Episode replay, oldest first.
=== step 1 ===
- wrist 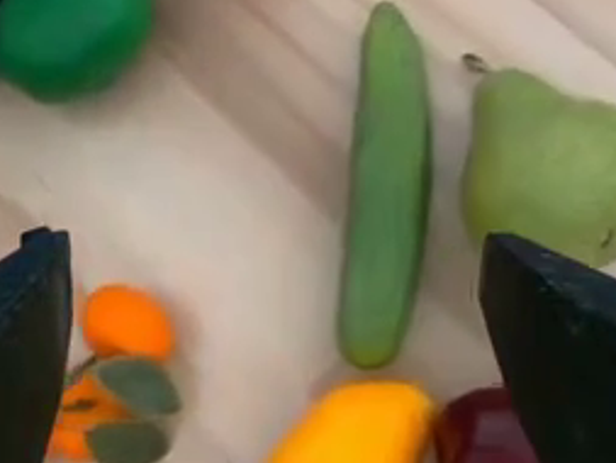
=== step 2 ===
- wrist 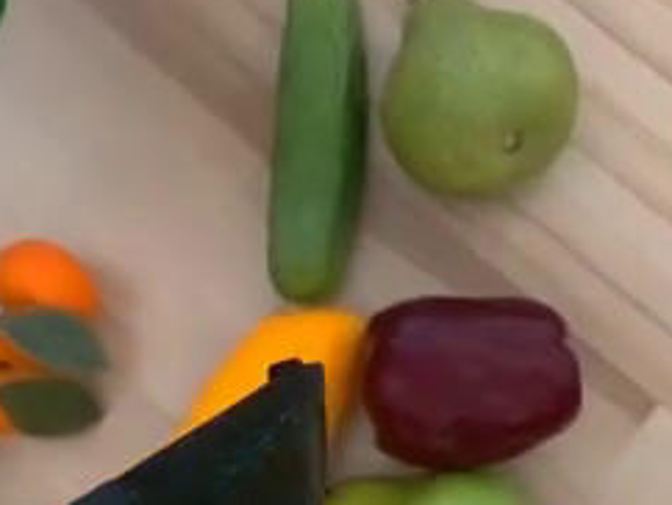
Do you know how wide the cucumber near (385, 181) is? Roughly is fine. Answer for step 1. 4 centimeters
